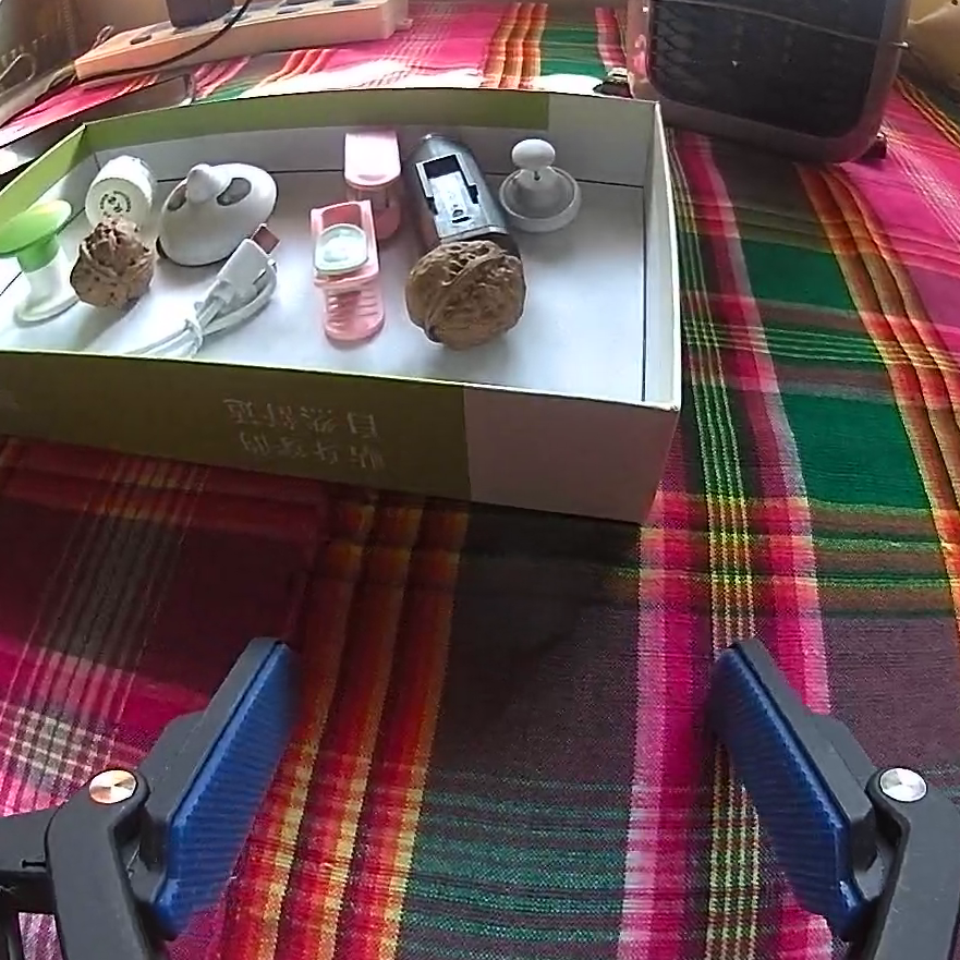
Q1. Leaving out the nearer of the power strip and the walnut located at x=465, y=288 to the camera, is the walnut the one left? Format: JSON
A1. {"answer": "no"}

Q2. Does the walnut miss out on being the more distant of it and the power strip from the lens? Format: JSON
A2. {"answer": "yes"}

